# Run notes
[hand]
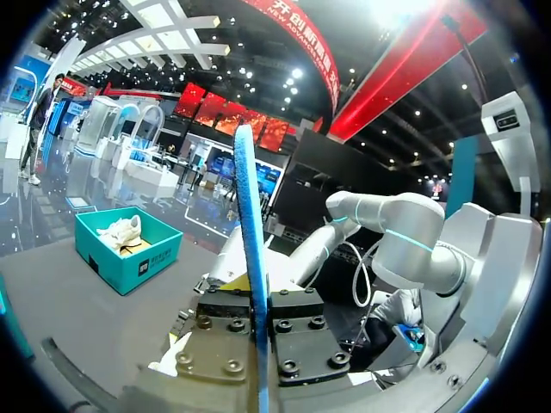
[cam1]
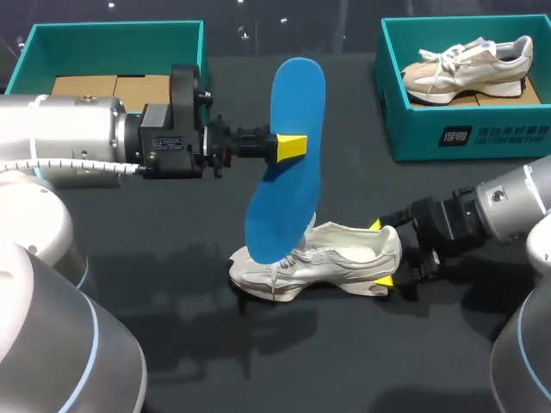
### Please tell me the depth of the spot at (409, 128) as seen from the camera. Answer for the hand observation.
Its depth is about 4.18 meters.

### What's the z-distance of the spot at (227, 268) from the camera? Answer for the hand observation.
0.40 meters from the camera.

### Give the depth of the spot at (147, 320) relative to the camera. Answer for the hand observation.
Somewhere near 0.34 meters.

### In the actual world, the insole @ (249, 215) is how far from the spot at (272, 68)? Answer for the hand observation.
Estimated: 6.19 meters.

